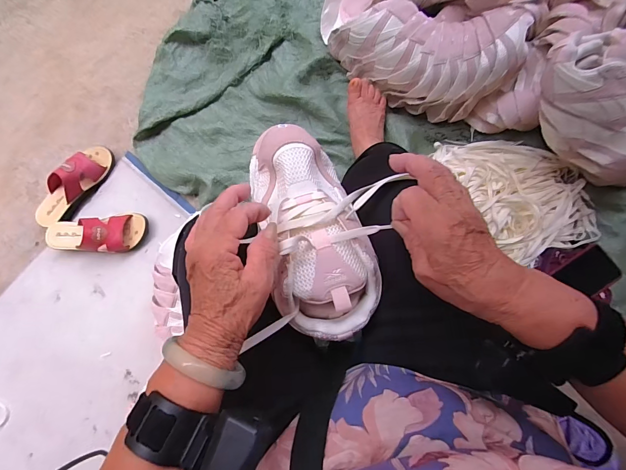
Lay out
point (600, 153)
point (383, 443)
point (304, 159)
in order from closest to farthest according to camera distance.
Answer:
point (383, 443), point (304, 159), point (600, 153)

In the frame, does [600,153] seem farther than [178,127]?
No

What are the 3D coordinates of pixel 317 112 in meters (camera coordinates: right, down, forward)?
(0.010, -0.279, 0.776)

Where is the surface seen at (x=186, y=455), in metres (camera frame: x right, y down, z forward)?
(-0.086, 0.149, 0.231)

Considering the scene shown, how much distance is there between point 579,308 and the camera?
0.231 m

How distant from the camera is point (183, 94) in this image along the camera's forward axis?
32.68 inches

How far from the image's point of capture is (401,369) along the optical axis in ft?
1.145

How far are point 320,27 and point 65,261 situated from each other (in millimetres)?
814

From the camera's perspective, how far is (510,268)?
24.5 centimetres

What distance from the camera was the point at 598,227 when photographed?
742mm

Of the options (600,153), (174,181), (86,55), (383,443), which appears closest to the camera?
(383,443)

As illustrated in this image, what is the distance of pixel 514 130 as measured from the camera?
764 millimetres

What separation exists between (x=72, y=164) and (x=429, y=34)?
0.810 m

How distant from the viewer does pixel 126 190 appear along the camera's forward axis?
824 millimetres

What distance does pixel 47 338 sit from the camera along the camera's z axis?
2.599 ft

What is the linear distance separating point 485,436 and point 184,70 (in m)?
0.926

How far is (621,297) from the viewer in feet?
2.317

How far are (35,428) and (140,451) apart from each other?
826 mm

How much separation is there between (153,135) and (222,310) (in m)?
0.737

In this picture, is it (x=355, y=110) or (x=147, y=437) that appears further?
(x=355, y=110)

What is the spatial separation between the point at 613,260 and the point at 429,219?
2.388 feet

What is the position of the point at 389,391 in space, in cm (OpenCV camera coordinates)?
(6.9, 14.2, 30.9)

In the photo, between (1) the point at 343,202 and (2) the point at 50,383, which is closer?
(1) the point at 343,202
